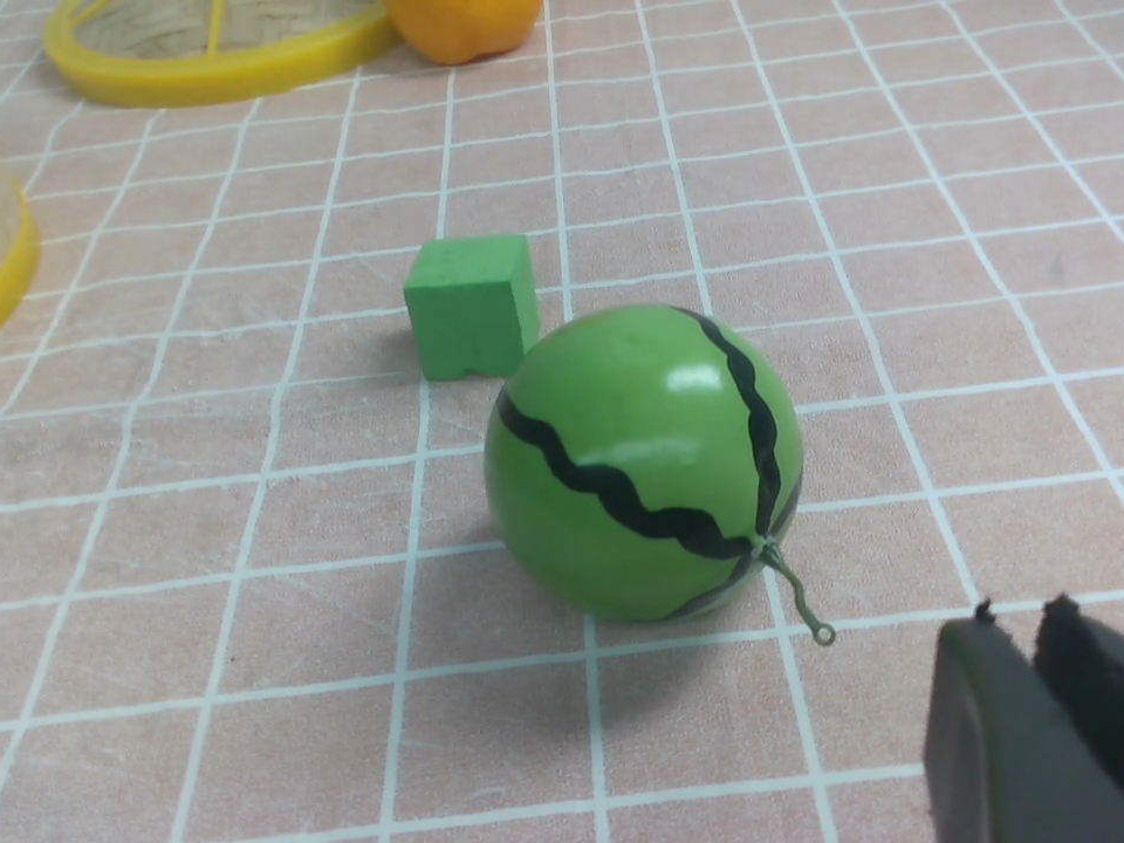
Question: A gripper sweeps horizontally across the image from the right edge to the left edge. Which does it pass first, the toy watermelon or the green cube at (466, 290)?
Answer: the toy watermelon

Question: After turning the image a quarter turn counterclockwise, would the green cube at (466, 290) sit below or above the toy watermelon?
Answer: below

